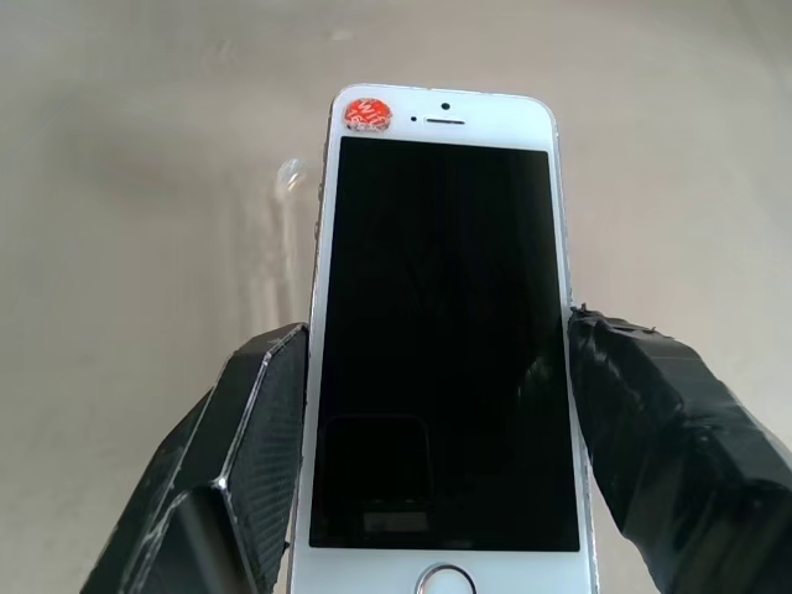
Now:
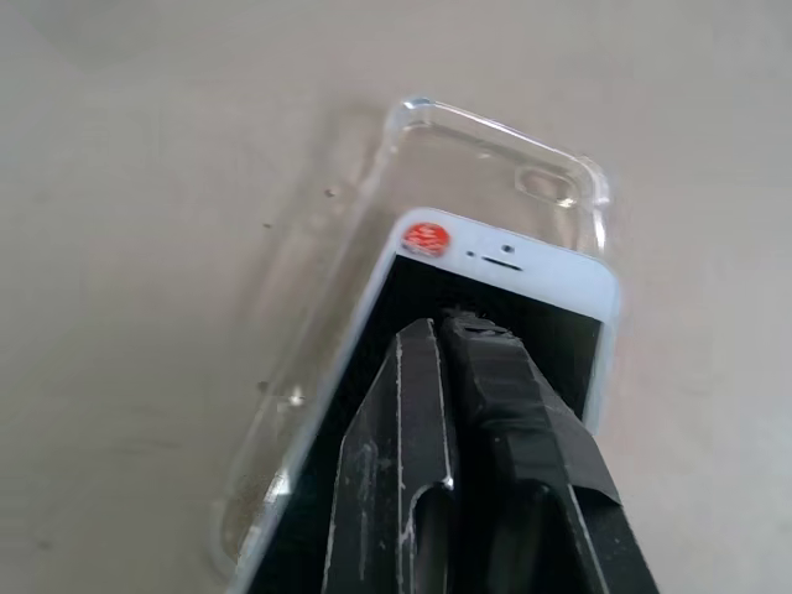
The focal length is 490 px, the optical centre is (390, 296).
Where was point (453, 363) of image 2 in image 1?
on the gripper
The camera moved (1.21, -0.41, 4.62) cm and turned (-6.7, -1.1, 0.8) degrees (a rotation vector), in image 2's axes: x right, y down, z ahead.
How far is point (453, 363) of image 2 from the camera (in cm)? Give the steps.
Same point in image 1: it moves with the camera, so can't triangulate
Depth by eye ≈ 7.6 cm
